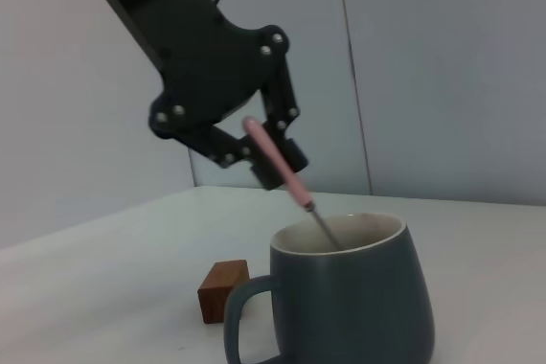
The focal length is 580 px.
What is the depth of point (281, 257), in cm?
33.7
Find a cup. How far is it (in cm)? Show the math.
Pixel: (352, 316)
Opposite edges: (225, 324), (428, 299)
Apparent size = √((428 - 225)² + (324 - 299)²) = 205 px
Physical size ≈ 12.0 cm
Distance = focal length × physical size / apparent size = 580 × 12.0 / 205 = 34.0 cm
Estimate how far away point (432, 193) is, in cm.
72.7
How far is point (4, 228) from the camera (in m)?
0.886
